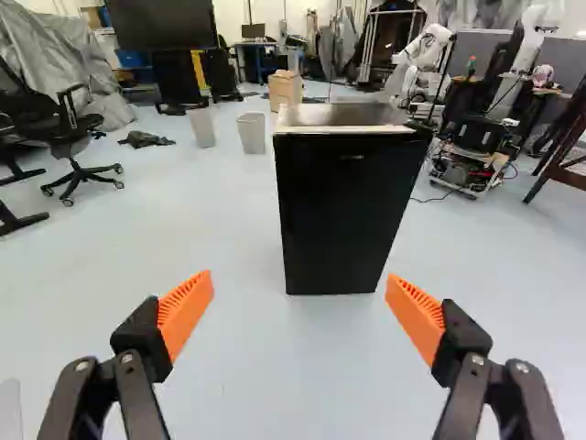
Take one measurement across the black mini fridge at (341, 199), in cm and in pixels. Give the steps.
True size ≈ 45.2 cm
Edges: (278, 199), (408, 199)
Size in pixels = 408 - 278 = 130 px
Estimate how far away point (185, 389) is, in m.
0.804
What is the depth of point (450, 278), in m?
1.212
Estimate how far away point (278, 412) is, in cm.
75.6
